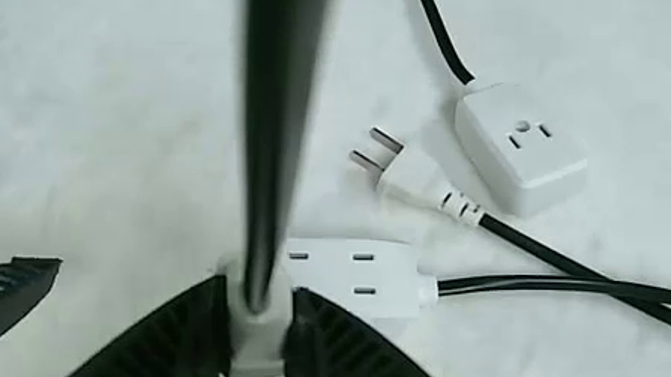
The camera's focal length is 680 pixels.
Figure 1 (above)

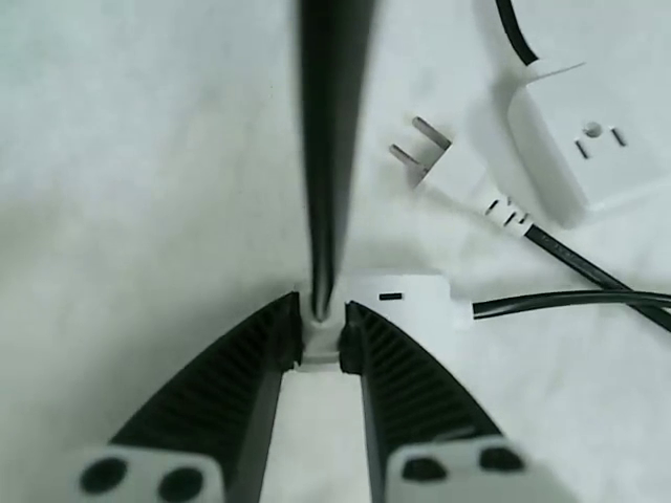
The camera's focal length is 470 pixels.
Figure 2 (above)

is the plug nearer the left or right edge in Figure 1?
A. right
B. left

A

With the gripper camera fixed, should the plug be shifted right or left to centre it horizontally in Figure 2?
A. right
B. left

B

